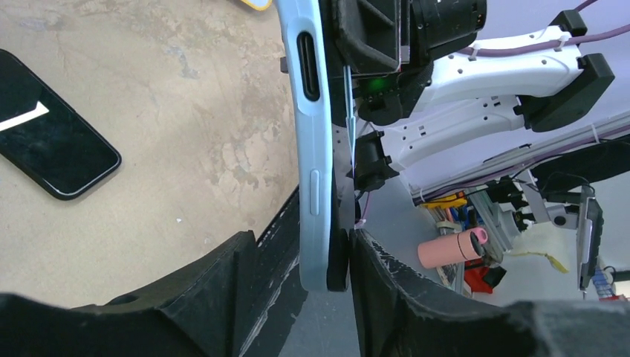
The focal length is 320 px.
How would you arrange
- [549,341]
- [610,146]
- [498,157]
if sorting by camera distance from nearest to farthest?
[549,341] → [610,146] → [498,157]

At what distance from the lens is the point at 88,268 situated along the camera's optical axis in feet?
0.997

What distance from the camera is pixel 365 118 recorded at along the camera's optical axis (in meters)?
0.335

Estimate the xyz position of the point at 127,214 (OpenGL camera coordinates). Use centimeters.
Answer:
(-21.0, -3.6, -34.6)

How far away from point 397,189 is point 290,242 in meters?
0.426

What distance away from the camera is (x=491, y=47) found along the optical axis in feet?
1.089

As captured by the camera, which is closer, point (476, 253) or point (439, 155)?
point (476, 253)

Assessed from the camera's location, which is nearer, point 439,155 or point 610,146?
point 610,146

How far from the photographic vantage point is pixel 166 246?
364mm

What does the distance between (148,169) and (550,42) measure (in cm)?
47.2

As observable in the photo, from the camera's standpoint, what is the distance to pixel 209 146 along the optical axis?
45.8 cm

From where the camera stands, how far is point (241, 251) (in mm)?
114

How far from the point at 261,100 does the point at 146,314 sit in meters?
0.555

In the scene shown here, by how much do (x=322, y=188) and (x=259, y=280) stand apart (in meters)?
0.359

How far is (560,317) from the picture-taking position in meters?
0.032

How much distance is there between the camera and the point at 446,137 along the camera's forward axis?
18.55 inches

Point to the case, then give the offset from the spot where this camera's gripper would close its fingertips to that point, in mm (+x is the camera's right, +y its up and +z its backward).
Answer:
[312, 149], offset (5, 36, 36)

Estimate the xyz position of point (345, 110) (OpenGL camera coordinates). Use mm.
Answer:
(11, 30, -133)
